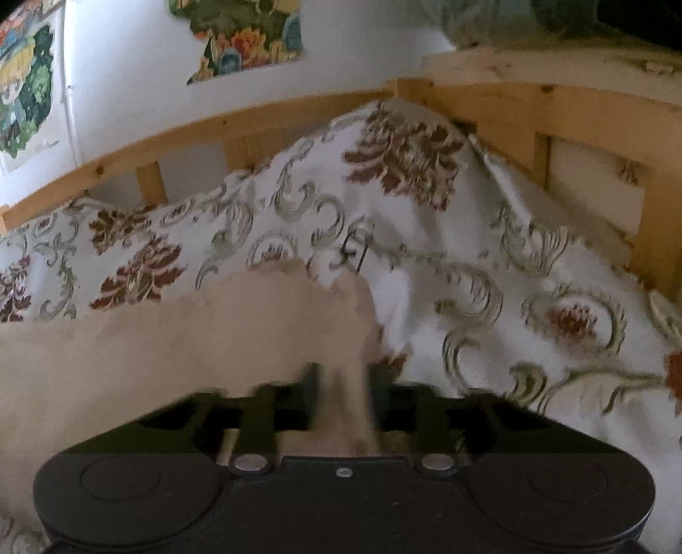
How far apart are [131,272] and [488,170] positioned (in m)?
0.477

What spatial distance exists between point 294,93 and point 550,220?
533 millimetres

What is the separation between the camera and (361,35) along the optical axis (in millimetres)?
492

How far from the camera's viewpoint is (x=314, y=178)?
0.373 metres

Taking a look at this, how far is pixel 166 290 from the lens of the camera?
1.077 ft

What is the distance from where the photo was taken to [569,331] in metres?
0.156

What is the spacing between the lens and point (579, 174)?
244 millimetres

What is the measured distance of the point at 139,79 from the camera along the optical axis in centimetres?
44.2

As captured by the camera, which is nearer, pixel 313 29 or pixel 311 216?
pixel 311 216

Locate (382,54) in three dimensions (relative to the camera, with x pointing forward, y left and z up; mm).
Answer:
(520, -76, 494)

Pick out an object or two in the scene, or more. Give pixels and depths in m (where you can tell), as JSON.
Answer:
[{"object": "garment", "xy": [170, 341]}, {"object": "wall sticker", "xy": [247, 38], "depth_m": 0.458}]

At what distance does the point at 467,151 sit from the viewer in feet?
1.166

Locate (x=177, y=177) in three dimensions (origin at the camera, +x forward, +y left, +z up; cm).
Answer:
(52.9, 32.8, 22.6)

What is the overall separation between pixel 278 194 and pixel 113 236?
340mm

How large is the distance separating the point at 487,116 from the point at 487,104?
0.057 feet

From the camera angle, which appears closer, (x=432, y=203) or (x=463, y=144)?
(x=432, y=203)

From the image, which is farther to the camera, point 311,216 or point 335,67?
point 335,67

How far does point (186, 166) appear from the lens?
1.720 feet
